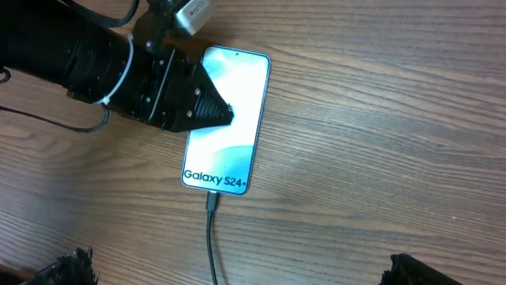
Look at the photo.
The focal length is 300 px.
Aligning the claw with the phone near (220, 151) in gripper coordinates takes 3.3 cm left and 6.3 cm down.
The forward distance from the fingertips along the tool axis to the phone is 24.1 cm.
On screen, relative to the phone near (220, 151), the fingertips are lower.
